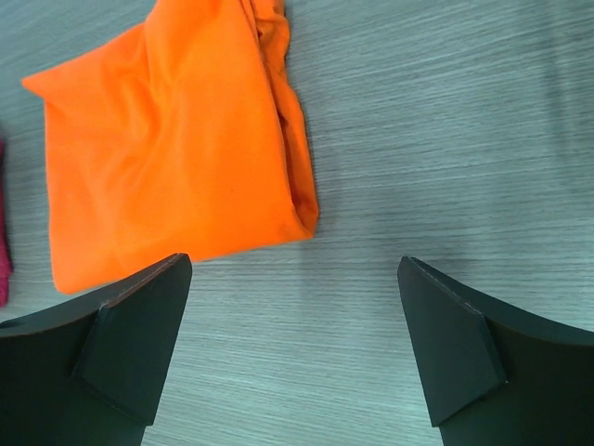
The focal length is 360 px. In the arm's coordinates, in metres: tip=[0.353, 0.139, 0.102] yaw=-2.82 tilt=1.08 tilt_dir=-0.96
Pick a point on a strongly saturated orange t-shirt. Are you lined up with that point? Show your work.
Strongly saturated orange t-shirt: pixel (178, 153)
Going straight down, the gripper lands at: (356, 268)
Offset right in the picture ≈ -0.114 m
Offset up in the picture ≈ 0.077 m
Picture right, in the arm's axes = (cos(yaw), sin(yaw)) = (cos(-2.82), sin(-2.82)) = (-0.949, -0.316)
Picture up, in the arm's axes = (-sin(yaw), cos(yaw)) = (0.316, -0.949)
Move = offset right × picture right + offset up × picture up = -0.114 × (-0.949, -0.316) + 0.077 × (0.316, -0.949) = (0.133, -0.037) m
New position = tip + move = (0.353, 0.139) + (0.133, -0.037) = (0.486, 0.102) m
Distance to move = √(0.133² + (-0.037)²) = 0.138 m
Lined up (within 0.02 m)? 0.138 ≥ 0.02, so no
